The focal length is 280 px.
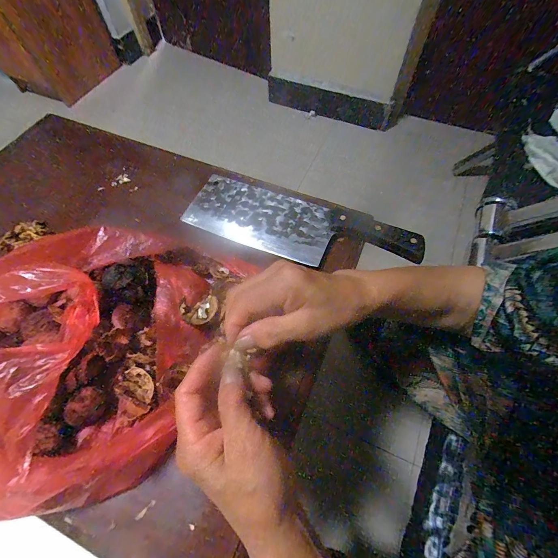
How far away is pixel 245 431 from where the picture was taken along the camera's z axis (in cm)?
19.3

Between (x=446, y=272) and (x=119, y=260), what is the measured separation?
353 millimetres

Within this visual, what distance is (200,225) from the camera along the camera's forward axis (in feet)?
1.249

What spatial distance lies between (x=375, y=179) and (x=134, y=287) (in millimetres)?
1135

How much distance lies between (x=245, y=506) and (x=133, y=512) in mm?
137

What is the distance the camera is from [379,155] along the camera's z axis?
110.9 cm

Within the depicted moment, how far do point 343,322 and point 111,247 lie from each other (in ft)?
0.833

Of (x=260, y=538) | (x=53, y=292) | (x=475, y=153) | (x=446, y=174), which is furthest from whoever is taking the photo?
(x=446, y=174)

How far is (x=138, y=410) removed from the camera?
0.879 ft

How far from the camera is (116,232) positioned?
31.0 centimetres

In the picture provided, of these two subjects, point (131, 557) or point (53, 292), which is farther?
point (131, 557)

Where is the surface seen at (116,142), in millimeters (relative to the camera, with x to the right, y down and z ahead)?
(-262, -220, 458)

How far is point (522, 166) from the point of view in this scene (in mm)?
615

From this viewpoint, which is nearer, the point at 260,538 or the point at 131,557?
the point at 260,538

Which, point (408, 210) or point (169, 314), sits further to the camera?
point (408, 210)

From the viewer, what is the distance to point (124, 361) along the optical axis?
0.285m

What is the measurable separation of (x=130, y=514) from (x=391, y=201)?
1285 millimetres

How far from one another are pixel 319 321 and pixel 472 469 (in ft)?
1.108

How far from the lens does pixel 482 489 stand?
346 millimetres

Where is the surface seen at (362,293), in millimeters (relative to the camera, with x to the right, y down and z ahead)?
(67, 12, 230)

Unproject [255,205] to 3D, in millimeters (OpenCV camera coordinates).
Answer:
(-32, -101, 388)

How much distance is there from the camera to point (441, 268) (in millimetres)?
313

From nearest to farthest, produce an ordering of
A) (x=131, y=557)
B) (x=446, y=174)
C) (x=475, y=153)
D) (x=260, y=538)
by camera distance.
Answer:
1. (x=260, y=538)
2. (x=131, y=557)
3. (x=475, y=153)
4. (x=446, y=174)
